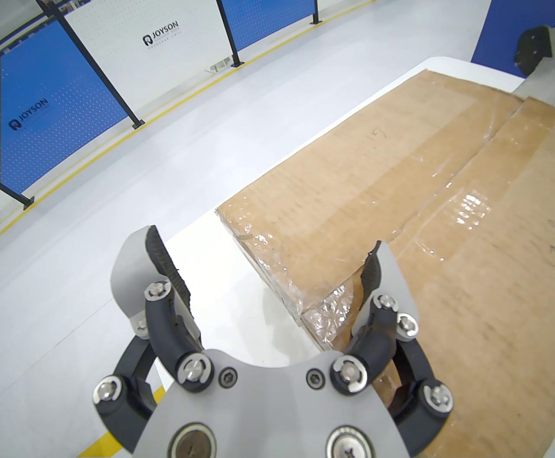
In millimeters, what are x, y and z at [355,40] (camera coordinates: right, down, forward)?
(989, -2223, 2243)

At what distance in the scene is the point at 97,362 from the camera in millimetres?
960

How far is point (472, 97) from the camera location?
198mm

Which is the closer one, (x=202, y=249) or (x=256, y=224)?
(x=256, y=224)

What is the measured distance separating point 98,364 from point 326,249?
1.370 m

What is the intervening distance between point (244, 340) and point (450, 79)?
1.324ft

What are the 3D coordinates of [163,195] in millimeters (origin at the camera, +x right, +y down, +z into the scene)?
(-783, -288, 1522)

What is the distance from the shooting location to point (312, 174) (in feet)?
0.485

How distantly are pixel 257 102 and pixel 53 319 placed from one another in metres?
2.297

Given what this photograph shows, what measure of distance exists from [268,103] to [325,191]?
2149mm

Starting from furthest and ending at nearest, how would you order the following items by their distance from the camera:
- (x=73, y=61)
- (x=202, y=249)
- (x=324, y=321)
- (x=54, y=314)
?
(x=73, y=61) → (x=54, y=314) → (x=202, y=249) → (x=324, y=321)

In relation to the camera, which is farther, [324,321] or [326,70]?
[326,70]

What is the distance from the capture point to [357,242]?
0.110 metres

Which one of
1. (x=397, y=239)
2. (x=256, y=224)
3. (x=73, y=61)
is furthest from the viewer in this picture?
(x=73, y=61)

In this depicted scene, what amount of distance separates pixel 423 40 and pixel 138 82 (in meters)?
3.019

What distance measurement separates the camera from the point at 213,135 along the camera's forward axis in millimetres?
1811

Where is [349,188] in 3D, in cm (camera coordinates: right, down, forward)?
(5.2, -2.9, 13.3)

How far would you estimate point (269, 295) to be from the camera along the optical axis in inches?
11.58

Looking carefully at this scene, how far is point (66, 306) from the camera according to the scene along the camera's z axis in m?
1.174

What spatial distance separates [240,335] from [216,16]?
10.491ft

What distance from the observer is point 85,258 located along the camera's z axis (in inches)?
53.20

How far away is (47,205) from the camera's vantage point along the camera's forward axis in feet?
6.026

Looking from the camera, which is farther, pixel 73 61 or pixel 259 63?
pixel 259 63
